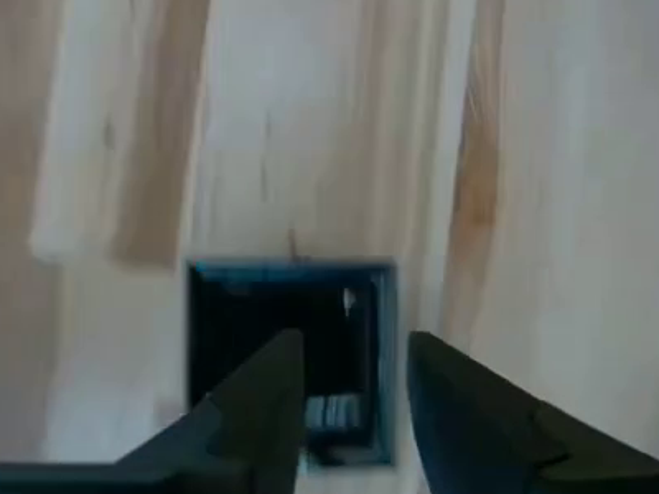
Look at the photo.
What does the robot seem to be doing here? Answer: It seems to be reaching with its open gripper toward a dark square object, perhaps to pick it up or get at something in it.
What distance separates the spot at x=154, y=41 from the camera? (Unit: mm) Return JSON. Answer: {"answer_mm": 171}
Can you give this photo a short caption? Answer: Gripper over a dark square object on wood
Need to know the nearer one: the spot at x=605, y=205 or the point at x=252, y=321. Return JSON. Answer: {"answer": "point at x=252, y=321"}
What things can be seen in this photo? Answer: A dark square object that looks like an open box, a light wooden surface, and two dark gripper fingers.
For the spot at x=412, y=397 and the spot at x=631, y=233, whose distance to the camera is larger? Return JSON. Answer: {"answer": "spot at x=631, y=233"}
